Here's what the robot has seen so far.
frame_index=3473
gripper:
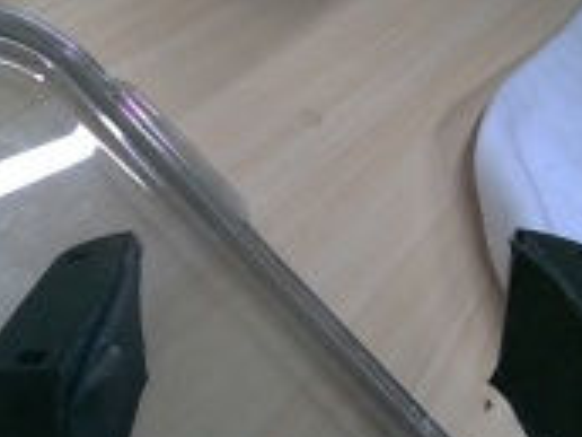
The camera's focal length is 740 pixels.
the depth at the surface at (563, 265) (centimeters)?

9.2 centimeters.

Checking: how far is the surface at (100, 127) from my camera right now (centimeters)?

15.8 centimeters.

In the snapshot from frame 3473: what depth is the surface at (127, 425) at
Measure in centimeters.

9.1 centimeters.

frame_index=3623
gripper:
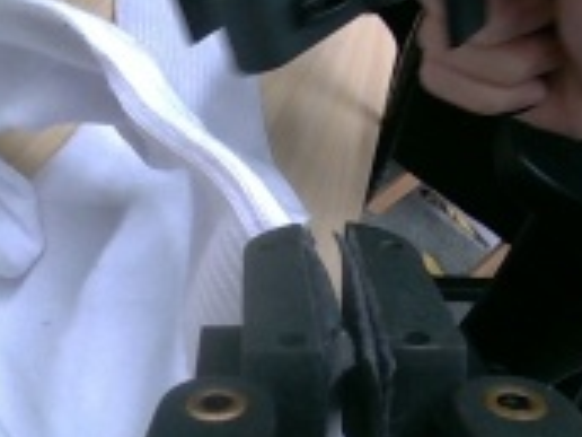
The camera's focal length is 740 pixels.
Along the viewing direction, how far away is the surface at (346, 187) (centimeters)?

33.5 centimeters.

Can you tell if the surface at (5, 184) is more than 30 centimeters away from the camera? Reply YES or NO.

NO.

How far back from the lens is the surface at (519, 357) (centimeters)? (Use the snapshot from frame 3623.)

46.3 centimeters.

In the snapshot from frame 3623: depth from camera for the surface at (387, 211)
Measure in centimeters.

163.3 centimeters.

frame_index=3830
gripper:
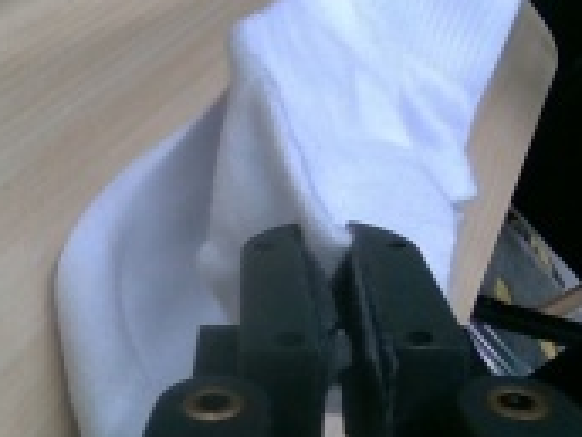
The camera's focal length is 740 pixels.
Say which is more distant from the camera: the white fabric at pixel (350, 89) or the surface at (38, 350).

The white fabric at pixel (350, 89).

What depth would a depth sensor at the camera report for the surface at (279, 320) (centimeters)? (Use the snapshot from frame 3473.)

15.9 centimeters.

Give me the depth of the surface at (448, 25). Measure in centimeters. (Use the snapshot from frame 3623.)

19.9 centimeters.

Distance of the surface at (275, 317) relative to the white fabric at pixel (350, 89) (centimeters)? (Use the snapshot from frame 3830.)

10.3 centimeters.

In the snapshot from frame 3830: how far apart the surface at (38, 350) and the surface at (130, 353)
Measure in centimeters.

1.9 centimeters.

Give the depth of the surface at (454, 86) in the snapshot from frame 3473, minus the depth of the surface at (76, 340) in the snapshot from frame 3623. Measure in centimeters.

3.4 centimeters.

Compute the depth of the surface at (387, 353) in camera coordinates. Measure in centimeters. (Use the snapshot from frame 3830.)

7.8 centimeters.

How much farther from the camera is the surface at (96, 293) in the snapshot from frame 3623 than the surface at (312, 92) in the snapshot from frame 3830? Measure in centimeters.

4.3 centimeters.

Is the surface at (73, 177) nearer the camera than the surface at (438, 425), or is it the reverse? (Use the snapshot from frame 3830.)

The surface at (438, 425).

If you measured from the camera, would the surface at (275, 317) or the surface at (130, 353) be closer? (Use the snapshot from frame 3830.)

The surface at (275, 317).

